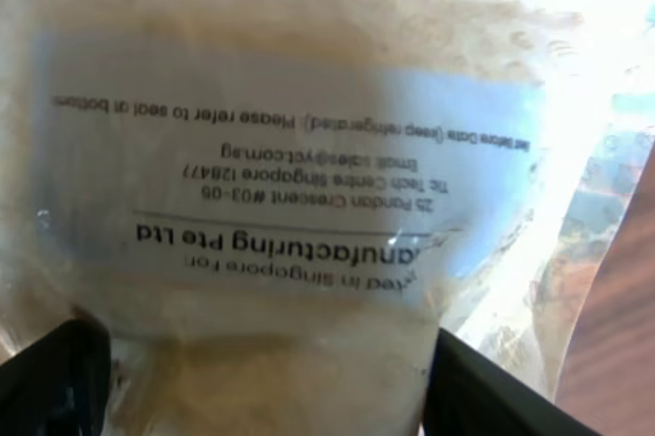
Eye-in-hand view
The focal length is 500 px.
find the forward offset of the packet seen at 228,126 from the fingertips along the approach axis 0.5 centimeters.
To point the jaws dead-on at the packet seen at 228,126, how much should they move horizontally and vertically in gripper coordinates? 0.3 centimeters left, 4.4 centimeters up.
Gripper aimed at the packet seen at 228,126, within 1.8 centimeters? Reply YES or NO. NO.
